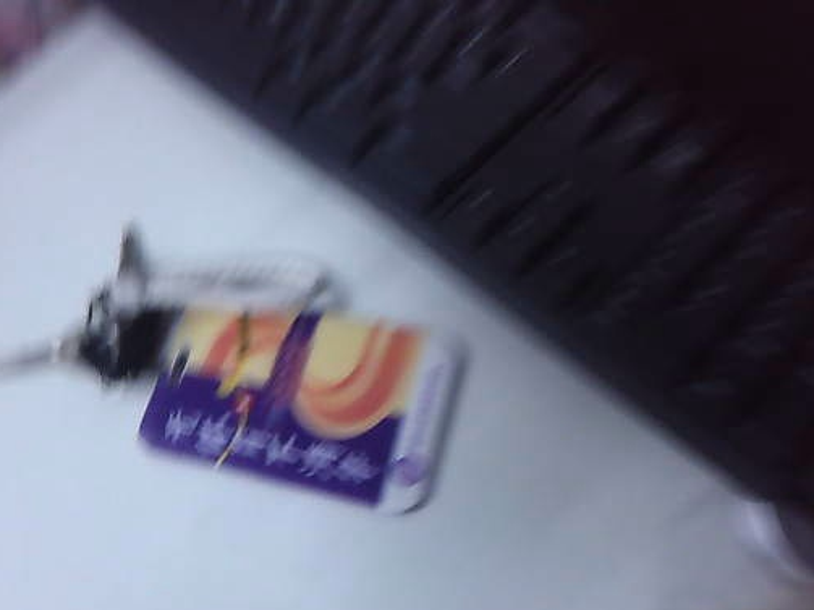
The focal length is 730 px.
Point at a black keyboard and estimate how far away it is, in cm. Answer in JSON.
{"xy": [623, 209], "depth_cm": 25.5}
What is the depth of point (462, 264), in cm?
26.9
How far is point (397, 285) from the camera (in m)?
0.290
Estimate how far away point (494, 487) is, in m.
0.256
